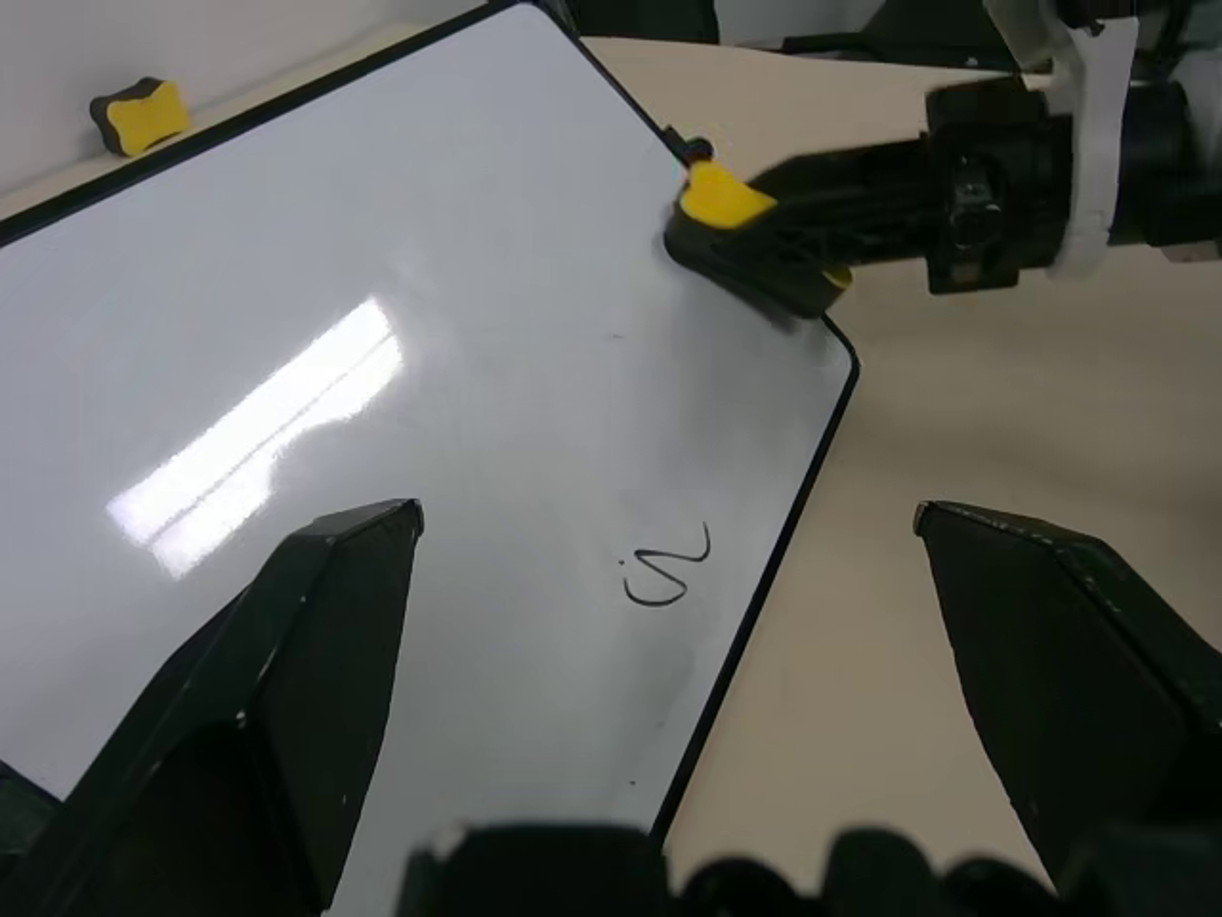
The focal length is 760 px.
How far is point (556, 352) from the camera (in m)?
0.23
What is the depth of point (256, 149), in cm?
18.7
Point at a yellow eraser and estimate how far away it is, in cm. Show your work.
Position in the image: (142, 115)
Edge pixels: (102, 132), (180, 100)
Span in pixels = √((180 - 102)² + (132 - 100)²) = 84 px
Actual span ≈ 5.8 cm
Distance = focal length × actual span / span in pixels = 760 × 5.8 / 84 = 52.5 cm
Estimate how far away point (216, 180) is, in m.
0.18
